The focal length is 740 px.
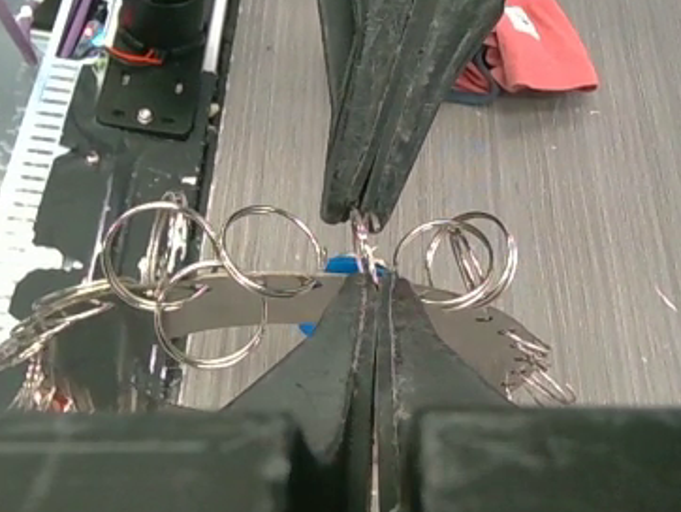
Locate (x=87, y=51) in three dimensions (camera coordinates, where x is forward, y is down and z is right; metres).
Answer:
(0.576, -0.159, -0.196)

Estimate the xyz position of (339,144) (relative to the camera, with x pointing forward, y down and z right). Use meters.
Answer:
(0.152, -0.023, 0.000)

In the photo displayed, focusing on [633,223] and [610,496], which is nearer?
[610,496]

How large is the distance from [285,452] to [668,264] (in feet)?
2.072

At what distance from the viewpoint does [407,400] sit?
0.276 ft

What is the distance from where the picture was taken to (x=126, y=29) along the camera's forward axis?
21.99 inches

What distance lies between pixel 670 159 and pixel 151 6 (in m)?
0.469

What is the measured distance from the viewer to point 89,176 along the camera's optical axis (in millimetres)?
531

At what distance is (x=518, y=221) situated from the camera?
59.4cm

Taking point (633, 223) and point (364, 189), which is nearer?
point (364, 189)

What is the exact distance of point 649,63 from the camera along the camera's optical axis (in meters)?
0.710

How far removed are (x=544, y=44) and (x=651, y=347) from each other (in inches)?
10.64

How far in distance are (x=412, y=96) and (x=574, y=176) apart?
520 millimetres

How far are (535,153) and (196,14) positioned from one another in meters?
0.303

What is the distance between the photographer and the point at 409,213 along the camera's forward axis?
576mm

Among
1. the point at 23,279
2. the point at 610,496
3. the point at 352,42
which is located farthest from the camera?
the point at 23,279

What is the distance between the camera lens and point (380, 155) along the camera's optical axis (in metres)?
0.150

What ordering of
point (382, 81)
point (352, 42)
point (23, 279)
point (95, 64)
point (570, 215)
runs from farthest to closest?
point (570, 215), point (95, 64), point (23, 279), point (352, 42), point (382, 81)

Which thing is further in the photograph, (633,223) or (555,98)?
(555,98)

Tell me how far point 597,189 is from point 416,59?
0.529 m

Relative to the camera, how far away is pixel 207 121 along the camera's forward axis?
1.893ft

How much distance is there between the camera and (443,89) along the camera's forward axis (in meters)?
0.145

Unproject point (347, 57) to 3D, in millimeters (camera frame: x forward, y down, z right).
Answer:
(169, -46, 2)
